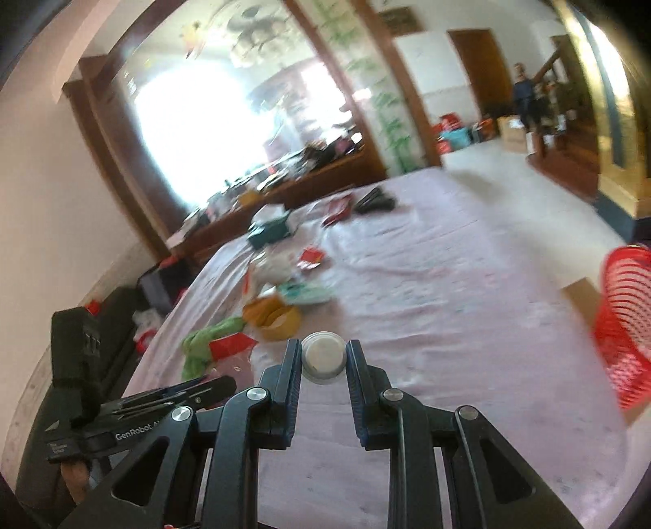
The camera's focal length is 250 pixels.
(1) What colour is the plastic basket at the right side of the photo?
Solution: Red
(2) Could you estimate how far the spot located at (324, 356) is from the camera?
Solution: approximately 109 mm
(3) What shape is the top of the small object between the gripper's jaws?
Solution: It is round, like a flat disc.
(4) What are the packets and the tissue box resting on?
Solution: A table covered with a pale pinkish cloth
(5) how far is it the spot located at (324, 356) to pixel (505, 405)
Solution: approximately 187 mm
